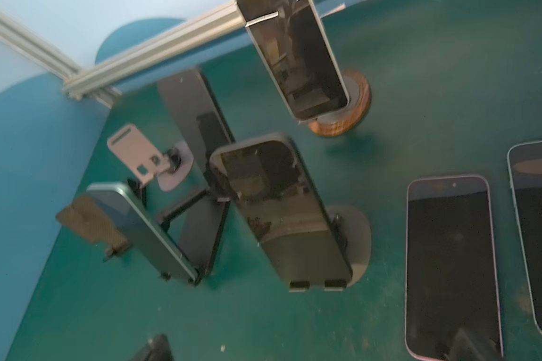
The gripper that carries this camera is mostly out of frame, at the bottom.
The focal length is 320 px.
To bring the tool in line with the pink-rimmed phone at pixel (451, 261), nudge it right.
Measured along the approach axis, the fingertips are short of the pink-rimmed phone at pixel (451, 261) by 0.15 metres.
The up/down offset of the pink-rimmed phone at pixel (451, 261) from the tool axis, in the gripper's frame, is 0.10 metres down.
